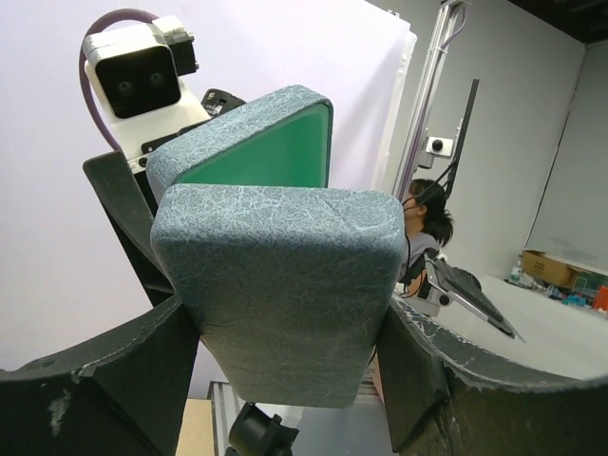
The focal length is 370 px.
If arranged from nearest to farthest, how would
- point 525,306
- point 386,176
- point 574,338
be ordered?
point 386,176 → point 574,338 → point 525,306

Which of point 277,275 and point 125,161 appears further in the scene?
point 125,161

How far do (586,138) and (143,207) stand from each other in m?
3.20

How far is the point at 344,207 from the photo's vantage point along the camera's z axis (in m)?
0.09

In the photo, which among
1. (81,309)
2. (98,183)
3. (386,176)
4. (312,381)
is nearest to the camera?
(312,381)

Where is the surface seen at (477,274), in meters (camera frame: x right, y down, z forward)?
(1.229, 0.312, 2.682)

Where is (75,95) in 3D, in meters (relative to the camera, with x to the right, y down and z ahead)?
(-0.402, -0.234, 0.630)

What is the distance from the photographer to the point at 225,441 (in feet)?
2.13

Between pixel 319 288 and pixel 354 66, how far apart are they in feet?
2.73

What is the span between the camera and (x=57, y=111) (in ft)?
2.05

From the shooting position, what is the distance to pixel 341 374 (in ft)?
0.47

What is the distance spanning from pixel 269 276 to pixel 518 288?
2.82m

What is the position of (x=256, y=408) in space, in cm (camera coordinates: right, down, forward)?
(-7.4, 24.9, 51.6)

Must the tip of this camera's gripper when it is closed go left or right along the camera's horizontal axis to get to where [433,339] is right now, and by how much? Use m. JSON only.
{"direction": "right", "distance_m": 0.040}

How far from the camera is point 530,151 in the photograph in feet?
8.68

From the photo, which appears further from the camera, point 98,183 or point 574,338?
point 574,338

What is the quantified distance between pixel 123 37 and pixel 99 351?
0.606ft

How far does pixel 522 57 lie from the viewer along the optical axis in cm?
247.5

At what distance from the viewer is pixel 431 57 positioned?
76.4 centimetres

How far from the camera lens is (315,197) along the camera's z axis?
0.09 metres

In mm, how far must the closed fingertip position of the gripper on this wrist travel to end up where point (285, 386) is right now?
44

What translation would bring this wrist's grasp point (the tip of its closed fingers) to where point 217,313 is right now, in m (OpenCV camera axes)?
(-0.021, 0.001, -0.031)

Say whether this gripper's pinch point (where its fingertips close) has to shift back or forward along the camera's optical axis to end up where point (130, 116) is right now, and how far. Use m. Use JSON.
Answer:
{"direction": "forward", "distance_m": 0.073}

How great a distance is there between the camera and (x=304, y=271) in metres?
0.10

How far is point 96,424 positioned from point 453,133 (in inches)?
102.89

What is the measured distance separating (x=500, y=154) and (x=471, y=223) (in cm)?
52.0

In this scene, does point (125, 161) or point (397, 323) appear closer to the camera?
point (397, 323)
